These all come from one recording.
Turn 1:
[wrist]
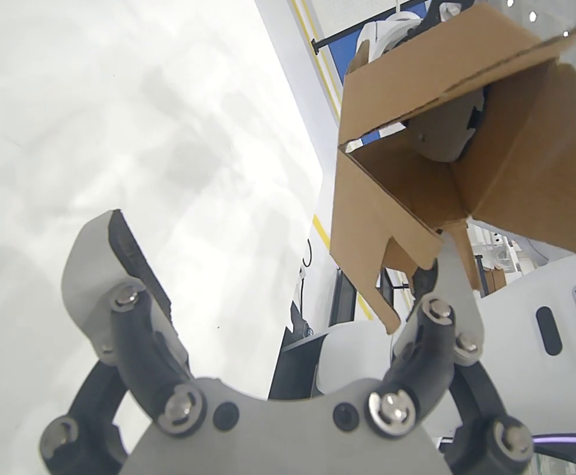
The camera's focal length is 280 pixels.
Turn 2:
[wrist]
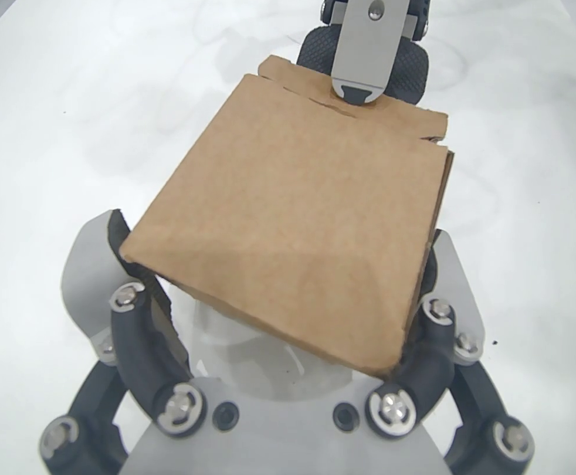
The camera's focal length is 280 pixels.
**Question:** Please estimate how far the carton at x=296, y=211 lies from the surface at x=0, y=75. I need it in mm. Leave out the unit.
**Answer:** 299

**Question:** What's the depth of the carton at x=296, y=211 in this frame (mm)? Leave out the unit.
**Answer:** 90

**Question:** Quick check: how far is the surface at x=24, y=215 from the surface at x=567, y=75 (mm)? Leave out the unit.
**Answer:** 449

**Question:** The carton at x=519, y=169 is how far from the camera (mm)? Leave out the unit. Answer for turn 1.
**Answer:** 106

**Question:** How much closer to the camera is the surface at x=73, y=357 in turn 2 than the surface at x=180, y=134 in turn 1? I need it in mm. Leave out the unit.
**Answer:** 206

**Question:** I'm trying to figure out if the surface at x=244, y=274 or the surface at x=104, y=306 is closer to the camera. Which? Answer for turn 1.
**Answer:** surface at x=104, y=306

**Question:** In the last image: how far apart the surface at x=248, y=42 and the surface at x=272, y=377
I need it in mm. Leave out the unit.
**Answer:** 251

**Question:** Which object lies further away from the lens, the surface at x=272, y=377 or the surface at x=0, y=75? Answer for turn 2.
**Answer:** surface at x=0, y=75

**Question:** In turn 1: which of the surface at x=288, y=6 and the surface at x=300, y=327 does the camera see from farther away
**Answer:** surface at x=288, y=6

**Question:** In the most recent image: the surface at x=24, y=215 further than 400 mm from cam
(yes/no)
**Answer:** No.

